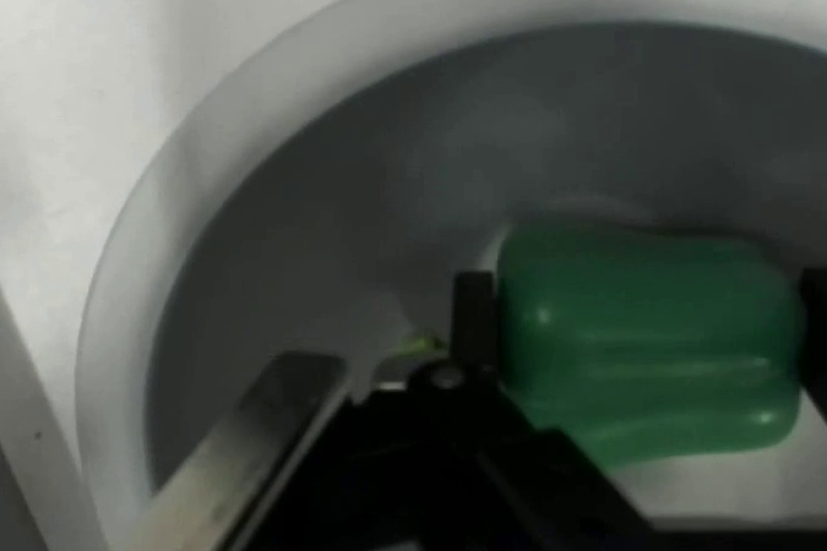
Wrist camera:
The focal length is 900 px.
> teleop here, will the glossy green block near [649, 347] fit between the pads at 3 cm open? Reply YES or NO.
NO.
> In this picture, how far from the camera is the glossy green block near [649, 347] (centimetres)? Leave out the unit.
12.8
